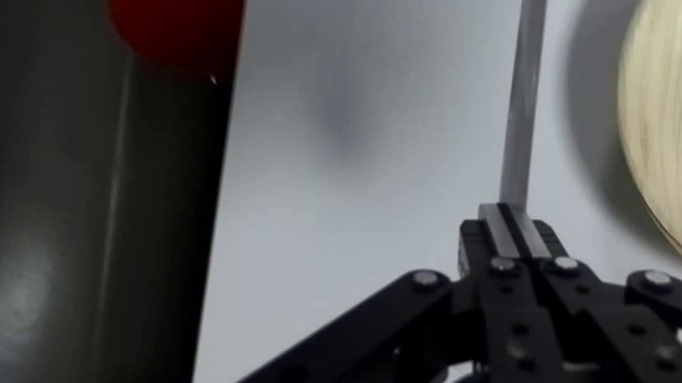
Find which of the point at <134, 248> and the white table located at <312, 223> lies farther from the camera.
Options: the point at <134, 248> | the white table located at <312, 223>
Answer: the point at <134, 248>
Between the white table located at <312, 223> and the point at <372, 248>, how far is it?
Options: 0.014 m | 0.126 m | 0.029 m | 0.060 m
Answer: 0.060 m
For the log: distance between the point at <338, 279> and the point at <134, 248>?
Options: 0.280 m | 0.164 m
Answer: 0.280 m
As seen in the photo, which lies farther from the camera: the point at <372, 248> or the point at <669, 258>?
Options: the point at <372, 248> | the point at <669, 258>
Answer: the point at <372, 248>
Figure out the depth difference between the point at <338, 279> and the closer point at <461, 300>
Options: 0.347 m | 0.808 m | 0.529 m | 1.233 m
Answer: 0.347 m
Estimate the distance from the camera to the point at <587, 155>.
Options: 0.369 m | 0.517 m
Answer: 0.369 m
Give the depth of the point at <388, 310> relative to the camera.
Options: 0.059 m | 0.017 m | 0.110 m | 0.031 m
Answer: 0.110 m
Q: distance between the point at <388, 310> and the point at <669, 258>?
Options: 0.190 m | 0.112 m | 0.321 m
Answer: 0.321 m
